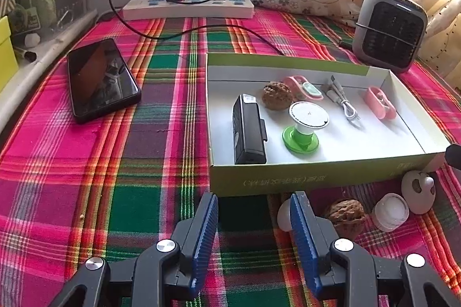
(1) If a vertical line swept across the image from right to left, which would it hit last: the black phone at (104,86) or the walnut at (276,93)?
Solution: The black phone
(2) Tap the black phone on its side nearest the walnut. Does it scoot right or left as the camera sees it?
Solution: Left
